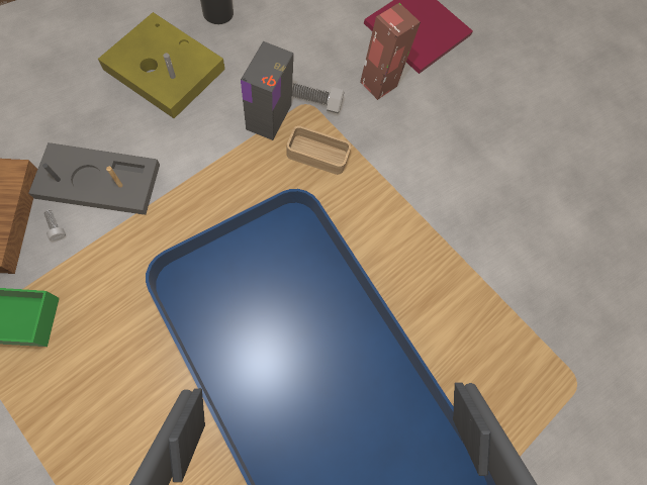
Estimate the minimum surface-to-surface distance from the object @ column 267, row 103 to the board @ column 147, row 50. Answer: 0.06 m
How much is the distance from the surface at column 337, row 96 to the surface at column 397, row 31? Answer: 0.09 m
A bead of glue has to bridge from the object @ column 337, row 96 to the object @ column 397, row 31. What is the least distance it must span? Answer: 0.03 m
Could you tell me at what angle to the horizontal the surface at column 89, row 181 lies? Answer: 1 degree
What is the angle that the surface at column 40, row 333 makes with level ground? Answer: 89 degrees
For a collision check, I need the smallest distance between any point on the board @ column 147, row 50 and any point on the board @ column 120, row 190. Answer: 0.06 m
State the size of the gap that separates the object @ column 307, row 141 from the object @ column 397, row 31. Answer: 0.08 m
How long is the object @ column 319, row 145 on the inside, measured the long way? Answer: 0.06 m
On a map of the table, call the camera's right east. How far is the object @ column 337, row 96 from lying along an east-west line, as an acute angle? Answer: 13 degrees
